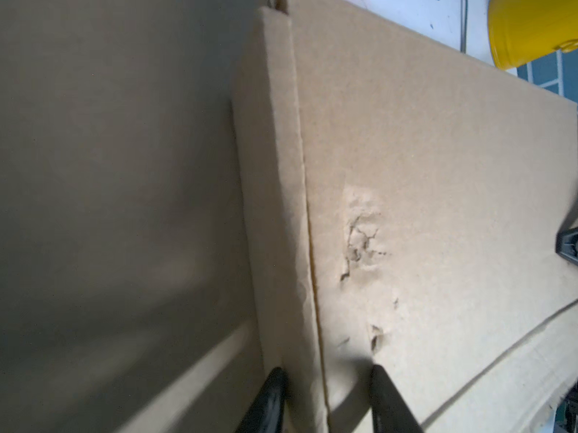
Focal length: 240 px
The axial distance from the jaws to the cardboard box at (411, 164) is 5 cm.
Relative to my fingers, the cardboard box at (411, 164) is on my right.
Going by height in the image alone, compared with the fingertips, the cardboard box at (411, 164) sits higher.
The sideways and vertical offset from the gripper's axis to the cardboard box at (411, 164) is 4 cm right and 7 cm up.
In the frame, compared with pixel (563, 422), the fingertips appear higher.
